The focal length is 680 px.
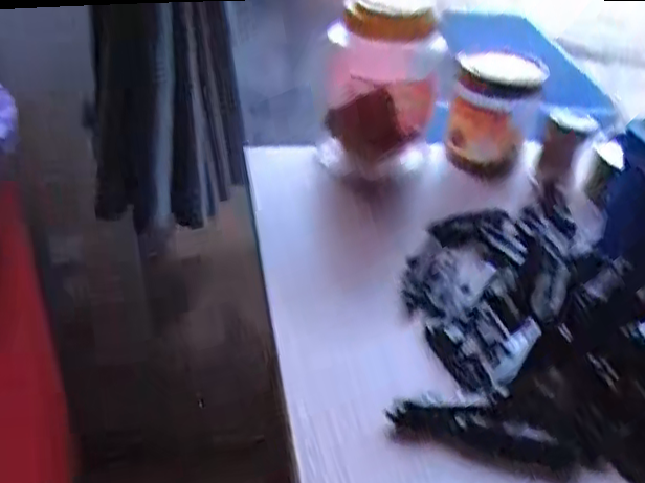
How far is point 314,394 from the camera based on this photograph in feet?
1.626

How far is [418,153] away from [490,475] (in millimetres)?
384

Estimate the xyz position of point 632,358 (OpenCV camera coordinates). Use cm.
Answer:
(21.5, 8.1, 46.9)

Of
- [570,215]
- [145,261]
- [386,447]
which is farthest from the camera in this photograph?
[145,261]

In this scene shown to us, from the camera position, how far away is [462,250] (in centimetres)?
57.1

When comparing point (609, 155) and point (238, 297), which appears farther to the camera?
point (238, 297)

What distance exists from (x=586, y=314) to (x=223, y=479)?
796 millimetres

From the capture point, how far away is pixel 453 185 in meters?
0.737

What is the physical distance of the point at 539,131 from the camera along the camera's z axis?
2.303 ft

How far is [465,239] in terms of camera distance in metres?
0.589

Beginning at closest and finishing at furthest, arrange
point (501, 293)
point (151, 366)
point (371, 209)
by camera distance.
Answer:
1. point (501, 293)
2. point (371, 209)
3. point (151, 366)

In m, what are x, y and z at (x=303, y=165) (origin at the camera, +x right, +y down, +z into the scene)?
(-0.021, -0.080, 0.722)

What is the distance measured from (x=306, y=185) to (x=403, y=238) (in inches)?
5.00

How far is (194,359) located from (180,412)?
0.103 meters

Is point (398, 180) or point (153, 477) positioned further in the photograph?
point (153, 477)

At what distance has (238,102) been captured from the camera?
44.86 inches

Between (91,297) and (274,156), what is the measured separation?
24.74 inches

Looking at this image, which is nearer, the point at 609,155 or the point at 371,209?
the point at 609,155

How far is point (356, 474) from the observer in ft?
1.369

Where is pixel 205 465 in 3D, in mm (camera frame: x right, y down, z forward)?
(-191, 368, 1117)

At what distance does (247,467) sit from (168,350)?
236 mm

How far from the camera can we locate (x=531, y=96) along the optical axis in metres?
0.685

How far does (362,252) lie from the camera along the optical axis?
2.482 ft
